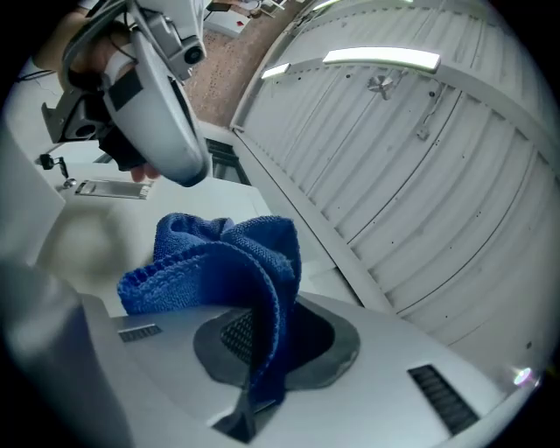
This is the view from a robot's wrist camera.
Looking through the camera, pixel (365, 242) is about 101.6 cm away.
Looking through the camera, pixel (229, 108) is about 323.6 cm away.
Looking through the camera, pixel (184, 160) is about 5.6 cm away.
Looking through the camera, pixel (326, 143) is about 135.4 cm away.
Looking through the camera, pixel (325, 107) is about 134.7 cm away.
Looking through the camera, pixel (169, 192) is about 13.4 cm away.
